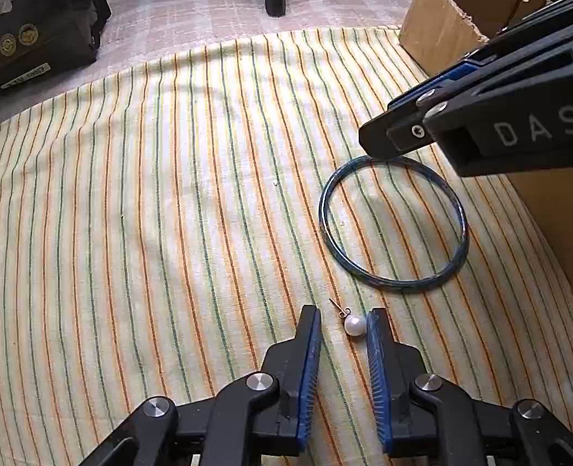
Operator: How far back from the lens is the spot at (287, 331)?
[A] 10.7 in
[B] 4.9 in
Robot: [B] 4.9 in
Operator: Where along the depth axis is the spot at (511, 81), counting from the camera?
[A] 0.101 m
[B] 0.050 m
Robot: [B] 0.050 m
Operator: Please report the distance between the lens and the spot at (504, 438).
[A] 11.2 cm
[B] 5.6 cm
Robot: [B] 5.6 cm
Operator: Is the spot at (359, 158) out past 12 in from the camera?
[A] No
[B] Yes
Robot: [A] No
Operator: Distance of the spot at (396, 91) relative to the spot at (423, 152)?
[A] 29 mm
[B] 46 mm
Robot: [B] 46 mm
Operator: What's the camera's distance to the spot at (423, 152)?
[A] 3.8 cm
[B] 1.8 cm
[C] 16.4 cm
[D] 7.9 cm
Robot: [C] 16.4 cm
